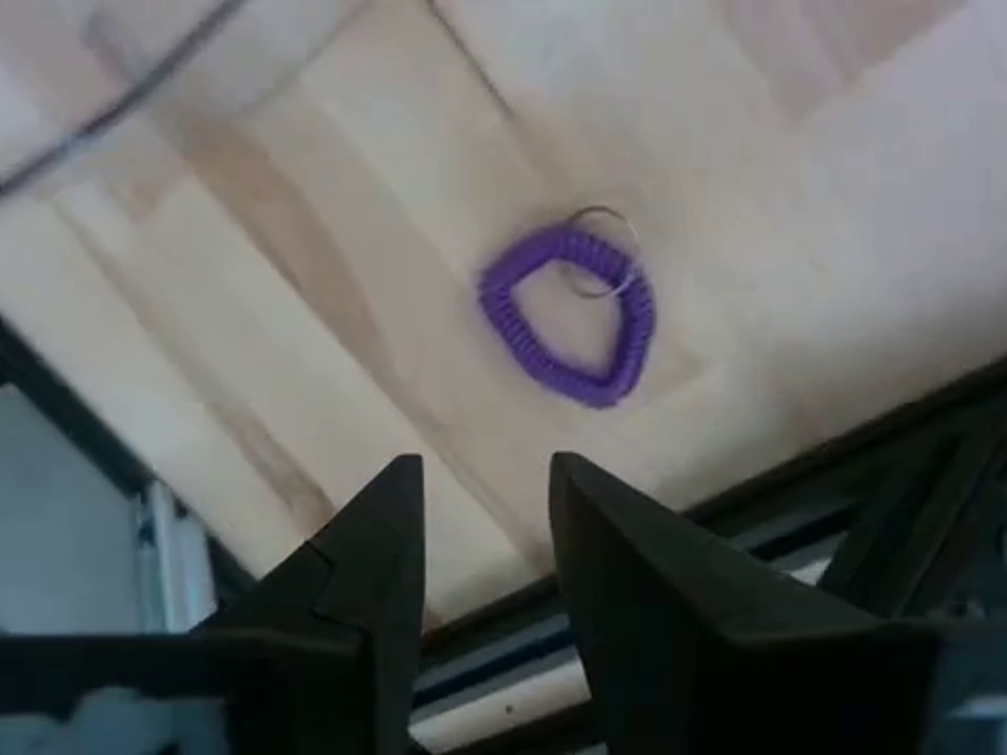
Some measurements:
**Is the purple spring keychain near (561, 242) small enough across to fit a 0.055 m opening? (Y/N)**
Y

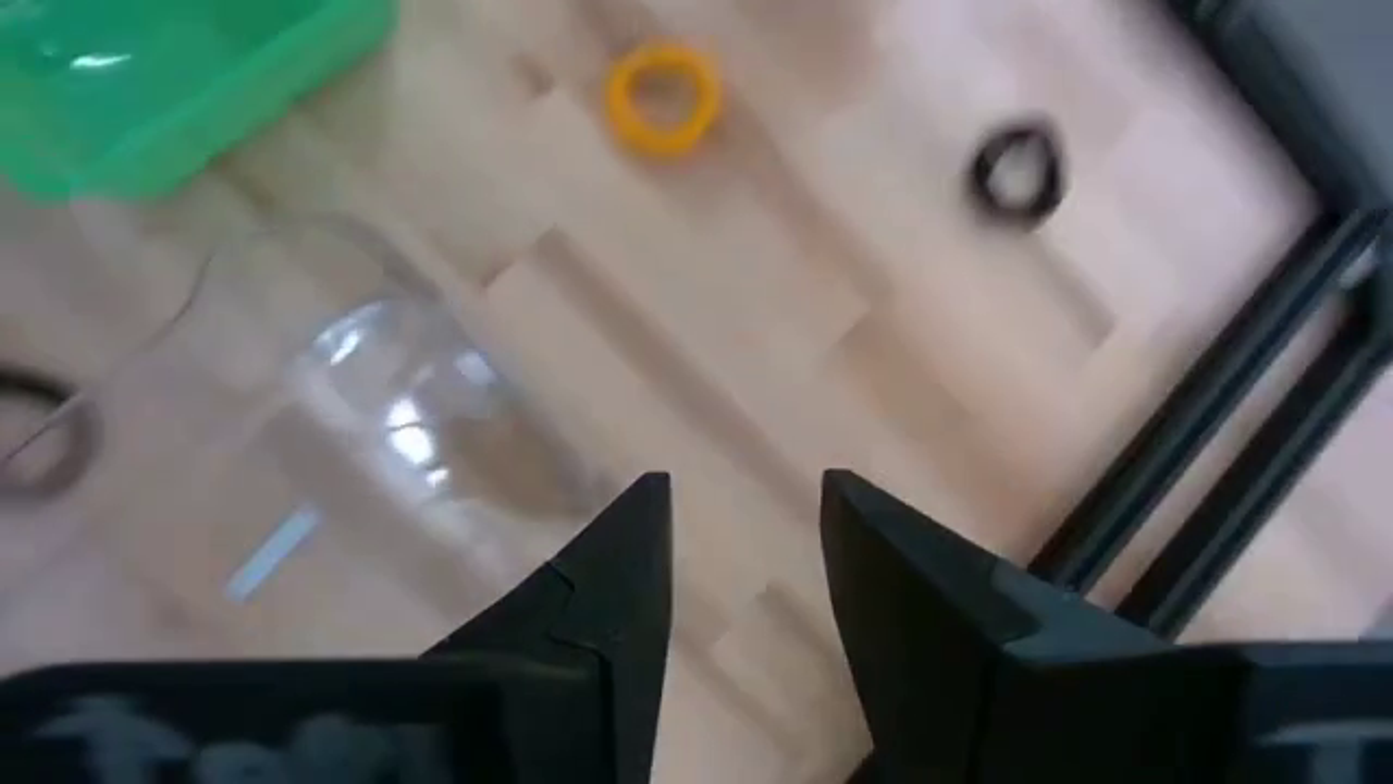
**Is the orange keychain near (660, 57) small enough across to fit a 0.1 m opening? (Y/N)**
Y

